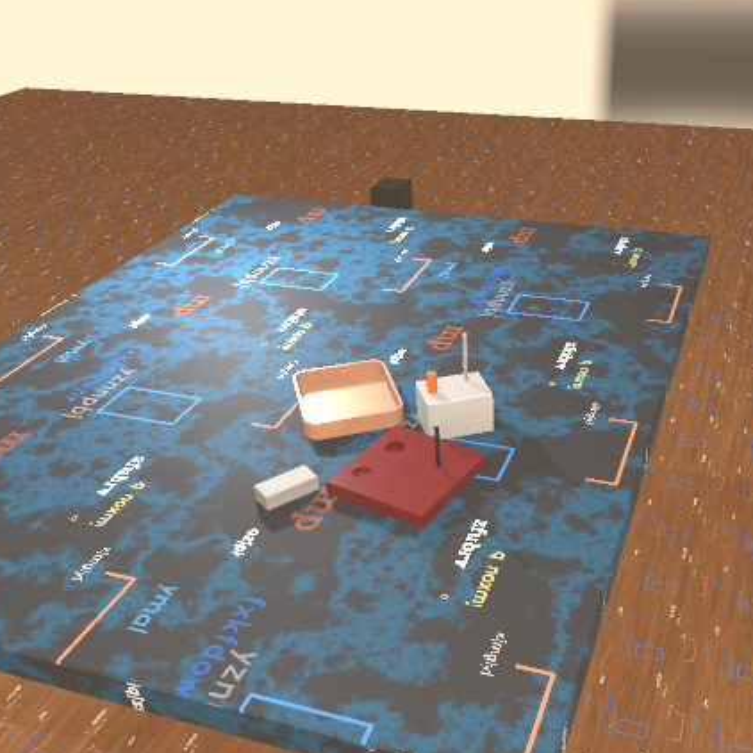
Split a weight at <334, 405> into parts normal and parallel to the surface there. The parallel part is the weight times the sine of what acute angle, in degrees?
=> 0
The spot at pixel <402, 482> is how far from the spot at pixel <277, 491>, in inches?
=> 4.2
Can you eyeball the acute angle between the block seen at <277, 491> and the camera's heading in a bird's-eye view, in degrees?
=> 60
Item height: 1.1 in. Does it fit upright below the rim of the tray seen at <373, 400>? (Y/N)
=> N.
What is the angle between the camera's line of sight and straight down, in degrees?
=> 61
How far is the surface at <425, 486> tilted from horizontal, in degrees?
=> 0
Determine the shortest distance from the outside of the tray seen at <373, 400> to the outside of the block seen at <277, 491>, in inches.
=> 2.4
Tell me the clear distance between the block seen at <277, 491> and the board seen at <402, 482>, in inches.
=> 0.4
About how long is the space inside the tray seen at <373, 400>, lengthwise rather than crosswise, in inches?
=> 4.1
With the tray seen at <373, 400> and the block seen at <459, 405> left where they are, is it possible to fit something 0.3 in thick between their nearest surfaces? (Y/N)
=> Y.
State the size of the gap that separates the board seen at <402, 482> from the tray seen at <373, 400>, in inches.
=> 0.6
